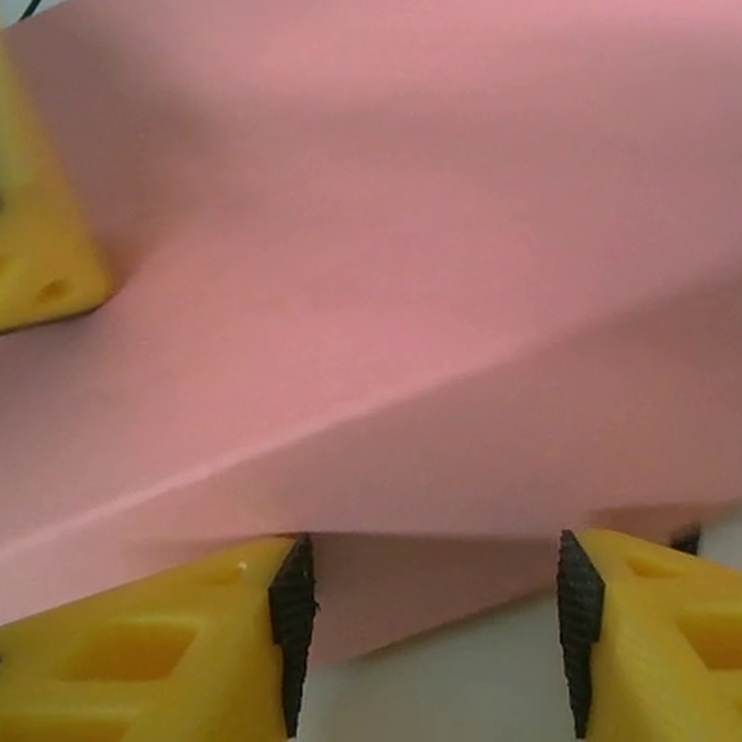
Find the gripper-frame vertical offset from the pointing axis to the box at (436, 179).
4.5 centimetres up
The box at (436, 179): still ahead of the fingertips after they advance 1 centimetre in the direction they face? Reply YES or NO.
YES
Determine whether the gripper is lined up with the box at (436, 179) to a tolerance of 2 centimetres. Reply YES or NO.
NO
